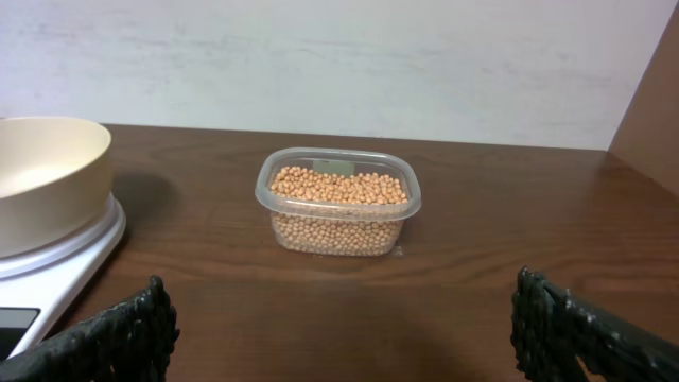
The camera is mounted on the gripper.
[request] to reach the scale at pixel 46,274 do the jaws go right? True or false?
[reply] False.
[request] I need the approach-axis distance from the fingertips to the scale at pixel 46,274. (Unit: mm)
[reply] 150
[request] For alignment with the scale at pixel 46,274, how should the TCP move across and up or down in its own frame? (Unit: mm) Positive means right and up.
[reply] -236, -107
